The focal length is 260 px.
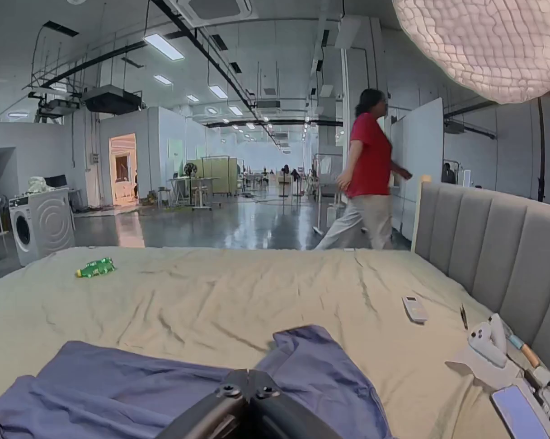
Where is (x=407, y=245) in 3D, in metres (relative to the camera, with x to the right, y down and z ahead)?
(1.748, 0.281, 3.107)

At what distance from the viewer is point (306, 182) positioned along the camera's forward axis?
289.87 inches

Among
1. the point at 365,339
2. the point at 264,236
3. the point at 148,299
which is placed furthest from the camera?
the point at 264,236

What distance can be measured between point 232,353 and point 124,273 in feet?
2.111

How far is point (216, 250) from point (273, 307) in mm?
585

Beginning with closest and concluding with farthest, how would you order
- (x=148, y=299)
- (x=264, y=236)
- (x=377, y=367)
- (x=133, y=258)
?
(x=377, y=367)
(x=148, y=299)
(x=133, y=258)
(x=264, y=236)

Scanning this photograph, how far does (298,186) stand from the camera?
288.77 inches

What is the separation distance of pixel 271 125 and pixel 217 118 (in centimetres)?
173.2

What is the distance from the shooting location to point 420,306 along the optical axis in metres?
0.636

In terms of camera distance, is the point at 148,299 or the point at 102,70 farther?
the point at 102,70

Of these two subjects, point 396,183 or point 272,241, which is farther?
point 396,183

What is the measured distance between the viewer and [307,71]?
7.279m

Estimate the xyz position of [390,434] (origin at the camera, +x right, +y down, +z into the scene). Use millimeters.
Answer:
(178, 295, 255)

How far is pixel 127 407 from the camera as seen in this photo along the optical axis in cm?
27.3

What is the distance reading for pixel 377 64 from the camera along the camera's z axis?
5.557 metres

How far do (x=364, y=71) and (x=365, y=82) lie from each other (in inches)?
12.78

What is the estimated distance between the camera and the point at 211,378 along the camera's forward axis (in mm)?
382

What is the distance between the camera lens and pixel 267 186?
23.989 feet

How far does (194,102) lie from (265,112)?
222.4 centimetres

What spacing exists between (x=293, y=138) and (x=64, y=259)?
711.4 cm

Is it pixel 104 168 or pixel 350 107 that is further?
pixel 104 168

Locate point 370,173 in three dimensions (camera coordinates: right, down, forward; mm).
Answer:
(736, -369, 1897)

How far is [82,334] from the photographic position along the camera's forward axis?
1.511ft
